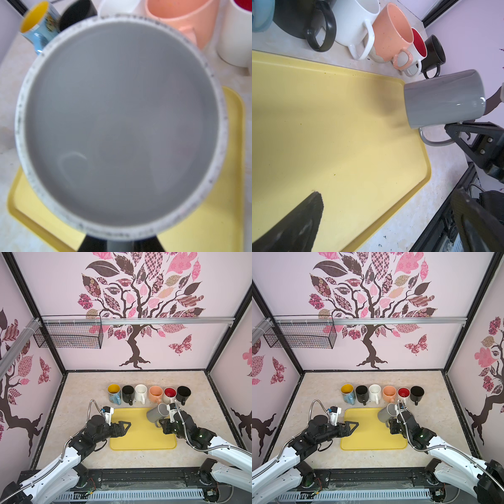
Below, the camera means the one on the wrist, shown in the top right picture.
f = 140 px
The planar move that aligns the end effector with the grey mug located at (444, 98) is 9.0 centimetres right and 2.0 centimetres up.
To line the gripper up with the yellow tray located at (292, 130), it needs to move 12.6 centimetres left.
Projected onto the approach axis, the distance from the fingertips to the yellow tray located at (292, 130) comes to 10.4 centimetres.
